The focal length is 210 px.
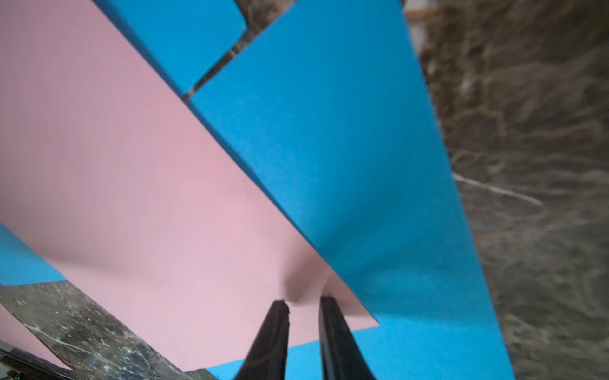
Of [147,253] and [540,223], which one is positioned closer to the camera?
[540,223]

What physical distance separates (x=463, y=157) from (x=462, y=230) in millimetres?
22

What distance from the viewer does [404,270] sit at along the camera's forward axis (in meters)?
0.076

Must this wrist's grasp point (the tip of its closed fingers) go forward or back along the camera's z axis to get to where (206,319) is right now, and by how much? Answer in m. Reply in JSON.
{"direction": "forward", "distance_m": 0.029}

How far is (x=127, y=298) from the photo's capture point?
139 millimetres

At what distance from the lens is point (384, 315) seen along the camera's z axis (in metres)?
0.088

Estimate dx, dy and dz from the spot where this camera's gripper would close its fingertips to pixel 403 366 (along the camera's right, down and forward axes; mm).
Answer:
(47, 27, 5)

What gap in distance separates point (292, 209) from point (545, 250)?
76 mm

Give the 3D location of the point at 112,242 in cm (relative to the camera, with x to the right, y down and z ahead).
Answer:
(-9.6, 2.5, 10.8)

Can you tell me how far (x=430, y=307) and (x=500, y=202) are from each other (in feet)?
0.147

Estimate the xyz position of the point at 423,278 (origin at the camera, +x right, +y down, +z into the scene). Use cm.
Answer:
(4.3, 3.0, 7.6)

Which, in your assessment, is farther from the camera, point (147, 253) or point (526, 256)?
point (147, 253)

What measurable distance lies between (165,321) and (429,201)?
0.556ft

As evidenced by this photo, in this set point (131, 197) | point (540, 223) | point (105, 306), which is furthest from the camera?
point (105, 306)

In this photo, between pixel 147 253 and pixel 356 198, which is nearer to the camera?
pixel 356 198

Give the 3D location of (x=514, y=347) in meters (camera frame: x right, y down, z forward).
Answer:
(0.080, 0.056, 0.080)

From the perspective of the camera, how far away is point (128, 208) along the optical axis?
9.3cm

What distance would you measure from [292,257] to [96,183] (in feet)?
0.288

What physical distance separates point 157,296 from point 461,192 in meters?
0.157

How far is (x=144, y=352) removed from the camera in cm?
18.9

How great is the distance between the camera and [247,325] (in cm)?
11.8

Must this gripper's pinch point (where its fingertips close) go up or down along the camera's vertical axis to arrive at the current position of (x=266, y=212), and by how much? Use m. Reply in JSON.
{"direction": "up", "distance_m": 0.043}

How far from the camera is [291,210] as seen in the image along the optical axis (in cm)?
7.6

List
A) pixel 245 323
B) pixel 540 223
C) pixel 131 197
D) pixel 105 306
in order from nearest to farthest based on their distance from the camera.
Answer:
pixel 540 223 < pixel 131 197 < pixel 245 323 < pixel 105 306

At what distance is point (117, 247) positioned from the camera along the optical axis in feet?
0.359

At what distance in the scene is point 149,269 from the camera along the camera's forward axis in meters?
0.112

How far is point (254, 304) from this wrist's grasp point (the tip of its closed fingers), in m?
0.027
